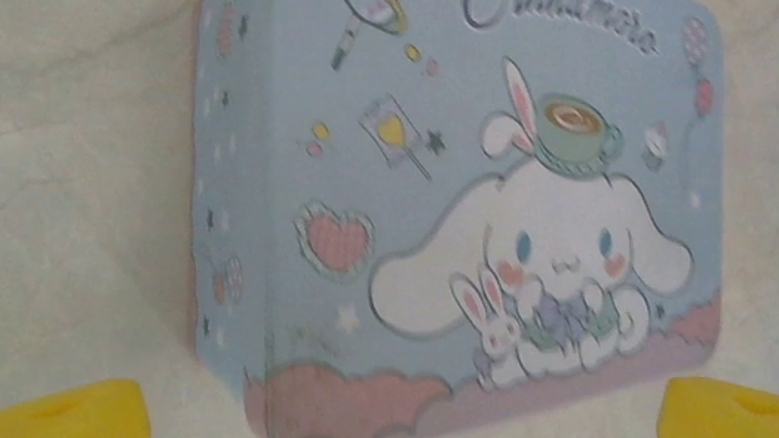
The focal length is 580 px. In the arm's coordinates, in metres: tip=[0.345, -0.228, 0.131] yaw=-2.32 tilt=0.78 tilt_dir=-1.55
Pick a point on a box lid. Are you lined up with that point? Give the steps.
Box lid: pixel (496, 172)
Spot straight below the gripper: (307, 367)
Error right in the picture ~ 0.052 m
Error up in the picture ~ 0.042 m
Picture right, in the arm's axes = (cos(yaw), sin(yaw)) = (cos(-2.32), sin(-2.32)) = (-0.681, -0.732)
Picture up, in the arm's axes = (-sin(yaw), cos(yaw)) = (0.732, -0.681)
Move = error right * picture right + error up * picture up = 0.052 * (-0.681, -0.732) + 0.042 * (0.732, -0.681) = (-0.005, -0.067) m
Target = tip + move = (0.345, -0.228) + (-0.005, -0.067) = (0.340, -0.295) m
Length of the move = sqrt((-0.005)**2 + (-0.067)**2) = 0.067 m
Lined up (within 0.02 m)? 0.067 >= 0.02, so no
